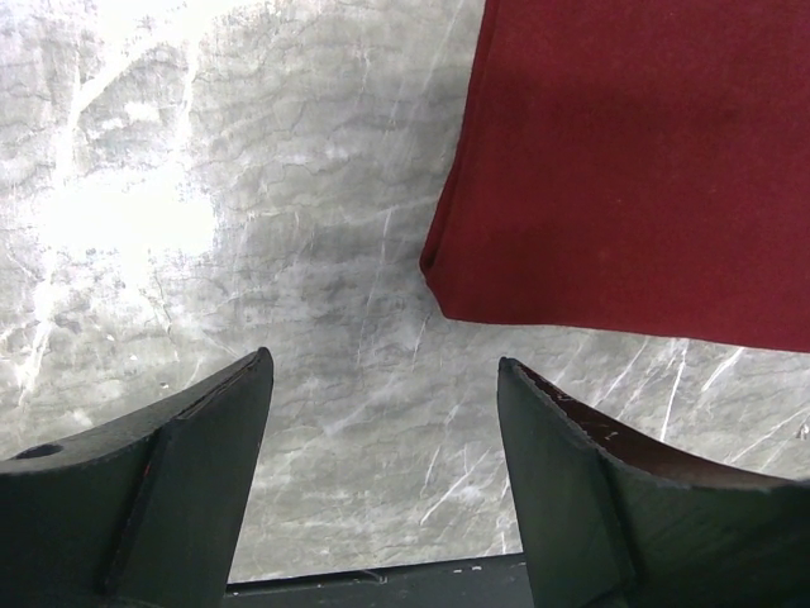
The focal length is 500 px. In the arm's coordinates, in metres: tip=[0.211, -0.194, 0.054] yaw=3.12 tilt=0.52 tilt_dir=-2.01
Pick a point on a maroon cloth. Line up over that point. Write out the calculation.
Maroon cloth: at (625, 193)
Spot straight below the gripper: (362, 306)
Gap right in the picture ≈ 0.098 m
Gap up in the picture ≈ 0.042 m
Picture right, in the arm's axes = (cos(yaw), sin(yaw)) = (cos(3.12), sin(3.12)) = (-1.000, 0.022)
Picture up, in the arm's axes = (-sin(yaw), cos(yaw)) = (-0.022, -1.000)
Move = gap right · picture right + gap up · picture up = 0.098 · (-1.000, 0.022) + 0.042 · (-0.022, -1.000) = (-0.099, -0.040) m
Target = tip + move = (0.211, -0.194) + (-0.099, -0.040) = (0.112, -0.234) m
Distance to move = √((-0.099)² + (-0.040)²) = 0.107 m
Lined up already (within 0.02 m)? 0.107 ≥ 0.02, so no
